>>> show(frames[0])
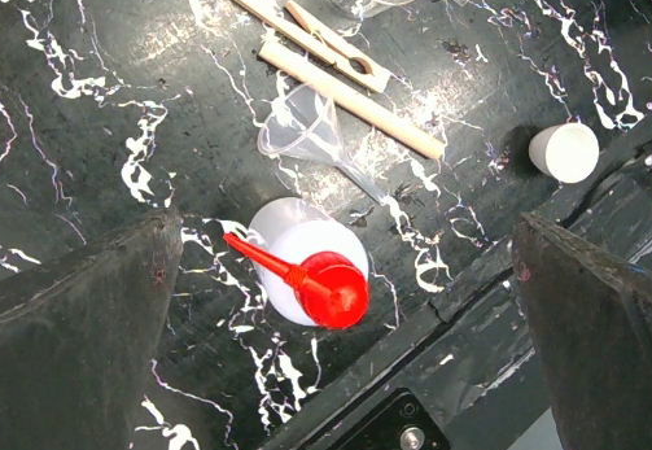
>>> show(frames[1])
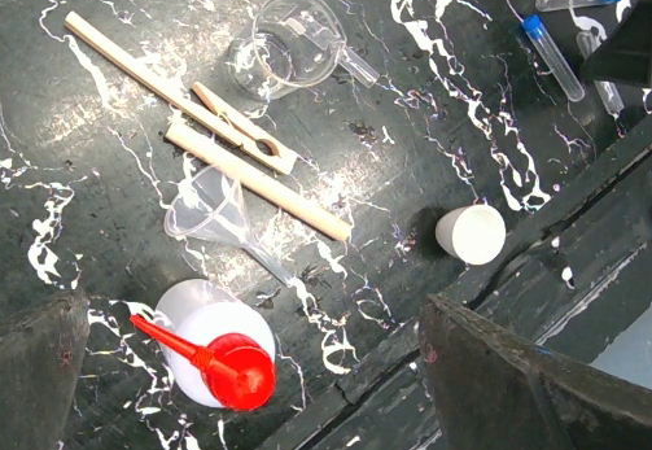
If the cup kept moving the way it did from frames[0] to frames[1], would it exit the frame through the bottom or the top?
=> The bottom
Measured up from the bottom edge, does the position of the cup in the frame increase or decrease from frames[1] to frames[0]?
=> Increase
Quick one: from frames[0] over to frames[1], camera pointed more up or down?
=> Up
